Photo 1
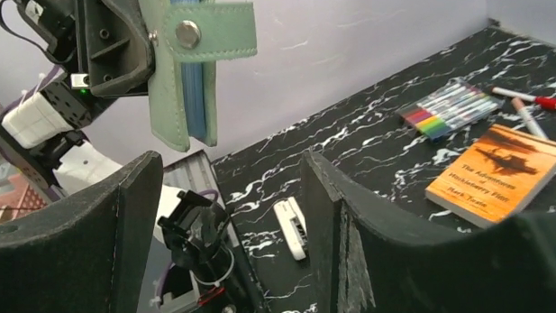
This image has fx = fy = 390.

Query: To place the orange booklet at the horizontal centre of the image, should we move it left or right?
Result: left
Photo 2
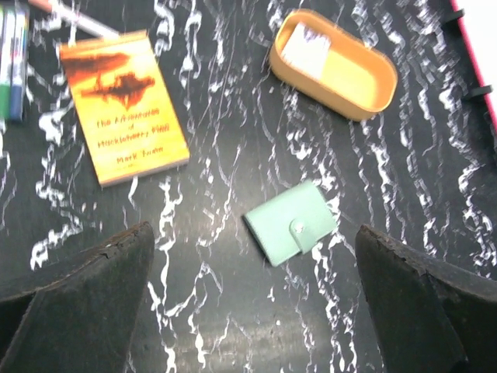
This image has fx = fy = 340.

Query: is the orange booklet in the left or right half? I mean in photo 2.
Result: left
